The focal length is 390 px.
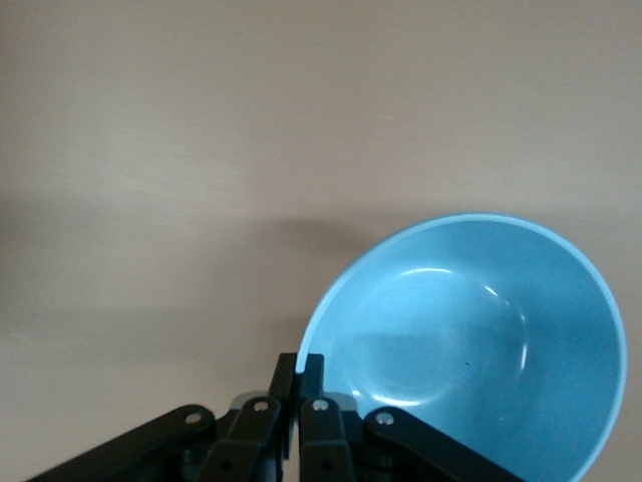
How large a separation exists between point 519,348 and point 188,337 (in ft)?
0.634

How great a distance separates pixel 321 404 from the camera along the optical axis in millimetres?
119

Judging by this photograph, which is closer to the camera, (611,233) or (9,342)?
(9,342)

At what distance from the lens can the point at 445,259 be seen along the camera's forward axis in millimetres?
178

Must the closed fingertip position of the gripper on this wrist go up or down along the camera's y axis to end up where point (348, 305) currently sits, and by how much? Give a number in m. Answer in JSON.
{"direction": "up", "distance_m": 0.034}

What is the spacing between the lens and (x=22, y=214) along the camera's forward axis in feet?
0.778

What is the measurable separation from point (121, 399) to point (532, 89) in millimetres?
336

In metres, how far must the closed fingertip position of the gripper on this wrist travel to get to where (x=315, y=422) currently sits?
0.056

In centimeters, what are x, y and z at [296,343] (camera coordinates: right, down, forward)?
(-1.8, 6.5, 25.7)

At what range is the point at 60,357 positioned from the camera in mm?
247

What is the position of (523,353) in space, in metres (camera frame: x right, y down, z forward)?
(0.095, 0.052, 0.184)

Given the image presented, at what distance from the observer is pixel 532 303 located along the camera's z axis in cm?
17.7

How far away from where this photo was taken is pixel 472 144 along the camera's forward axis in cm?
25.3

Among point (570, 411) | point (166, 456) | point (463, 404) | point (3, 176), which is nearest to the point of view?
point (166, 456)

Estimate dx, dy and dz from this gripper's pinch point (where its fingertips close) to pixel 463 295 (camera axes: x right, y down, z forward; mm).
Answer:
(77, -38, 21)

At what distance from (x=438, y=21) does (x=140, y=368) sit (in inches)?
11.52

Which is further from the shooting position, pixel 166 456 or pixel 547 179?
pixel 547 179

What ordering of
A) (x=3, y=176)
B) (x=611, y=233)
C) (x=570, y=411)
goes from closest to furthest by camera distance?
(x=570, y=411)
(x=3, y=176)
(x=611, y=233)

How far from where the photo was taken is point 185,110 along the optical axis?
0.781ft

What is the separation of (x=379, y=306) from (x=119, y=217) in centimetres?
17.0

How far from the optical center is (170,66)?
0.235 m

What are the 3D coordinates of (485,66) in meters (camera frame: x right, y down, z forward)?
(0.104, -0.115, 0.249)

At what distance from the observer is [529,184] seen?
25.9 centimetres

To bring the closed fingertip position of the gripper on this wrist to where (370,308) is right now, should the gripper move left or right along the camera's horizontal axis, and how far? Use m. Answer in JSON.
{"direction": "right", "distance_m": 0.032}

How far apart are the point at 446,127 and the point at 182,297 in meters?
0.203

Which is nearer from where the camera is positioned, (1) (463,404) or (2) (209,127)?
(1) (463,404)

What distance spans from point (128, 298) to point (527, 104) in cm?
28.7
